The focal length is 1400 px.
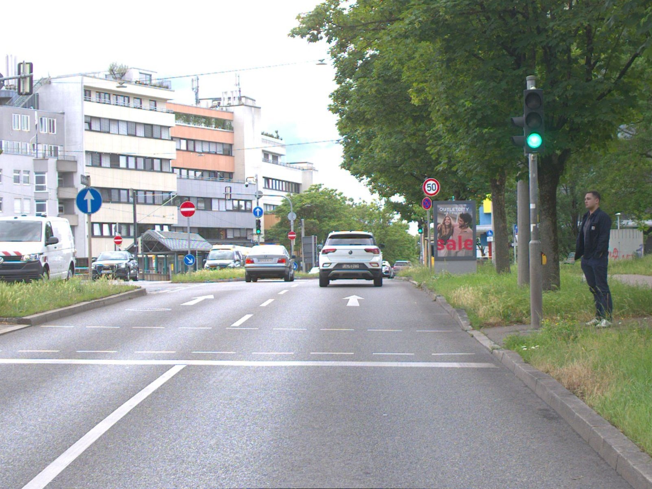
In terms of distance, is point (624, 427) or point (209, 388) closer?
point (624, 427)

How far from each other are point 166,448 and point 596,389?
3.76m

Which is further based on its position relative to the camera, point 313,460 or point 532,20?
point 532,20

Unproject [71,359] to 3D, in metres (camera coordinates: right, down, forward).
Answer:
(-2.88, 1.29, 15.75)

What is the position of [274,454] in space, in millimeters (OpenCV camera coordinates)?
(-336, 1364, 9147)

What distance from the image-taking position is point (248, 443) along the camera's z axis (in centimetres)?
977

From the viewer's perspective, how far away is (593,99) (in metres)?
23.0

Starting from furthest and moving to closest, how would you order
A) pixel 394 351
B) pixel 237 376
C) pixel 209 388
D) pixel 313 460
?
pixel 394 351
pixel 237 376
pixel 209 388
pixel 313 460

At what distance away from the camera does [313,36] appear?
932 inches

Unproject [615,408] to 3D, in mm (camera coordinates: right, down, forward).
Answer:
(2007, 1126, 9685)

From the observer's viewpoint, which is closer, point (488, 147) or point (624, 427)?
point (624, 427)

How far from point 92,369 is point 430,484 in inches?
282

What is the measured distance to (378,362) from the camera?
50.7ft

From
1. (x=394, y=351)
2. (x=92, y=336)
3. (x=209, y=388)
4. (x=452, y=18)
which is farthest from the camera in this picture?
(x=452, y=18)

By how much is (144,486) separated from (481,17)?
620 inches

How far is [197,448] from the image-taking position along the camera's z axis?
31.2 feet

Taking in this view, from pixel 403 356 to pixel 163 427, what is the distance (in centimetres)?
616

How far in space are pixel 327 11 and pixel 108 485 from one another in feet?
60.7

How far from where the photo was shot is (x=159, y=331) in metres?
19.9

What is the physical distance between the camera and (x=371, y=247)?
37896 millimetres

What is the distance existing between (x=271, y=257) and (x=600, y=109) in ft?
91.6

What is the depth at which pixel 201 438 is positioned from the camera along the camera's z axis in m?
9.80

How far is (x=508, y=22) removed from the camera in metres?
23.8
